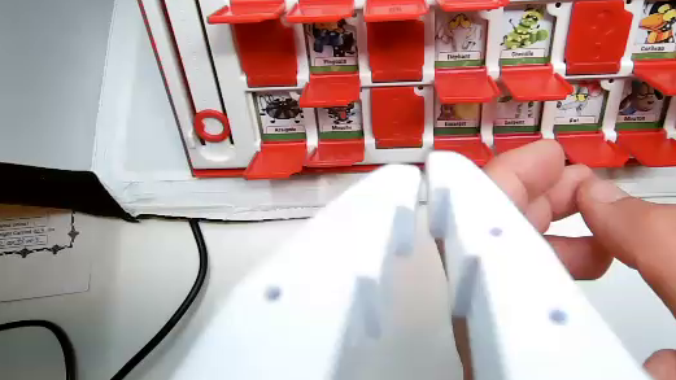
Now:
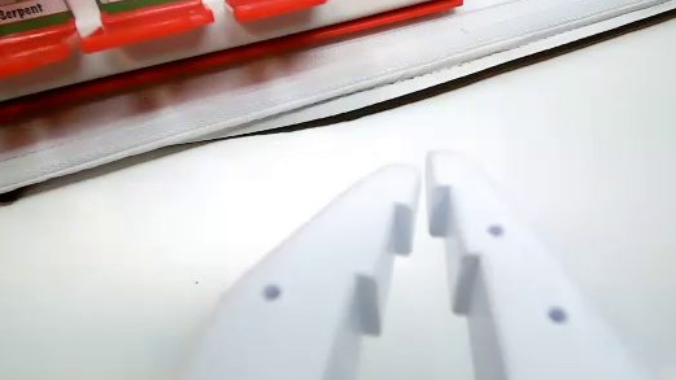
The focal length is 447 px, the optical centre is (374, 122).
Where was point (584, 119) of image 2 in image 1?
out of view
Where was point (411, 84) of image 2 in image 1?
out of view
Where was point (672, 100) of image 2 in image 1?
out of view
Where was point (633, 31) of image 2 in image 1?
out of view
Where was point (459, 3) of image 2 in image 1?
out of view
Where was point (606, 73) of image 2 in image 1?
out of view
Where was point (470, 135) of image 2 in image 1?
out of view
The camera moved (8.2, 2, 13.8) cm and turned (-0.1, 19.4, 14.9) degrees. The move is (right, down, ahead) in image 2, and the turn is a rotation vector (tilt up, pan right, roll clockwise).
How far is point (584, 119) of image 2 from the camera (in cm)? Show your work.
In image 1: out of view, so can't triangulate
Estimated depth ~ 17.6 cm
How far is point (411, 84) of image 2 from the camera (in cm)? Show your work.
In image 1: out of view, so can't triangulate
Estimated depth ~ 16.1 cm
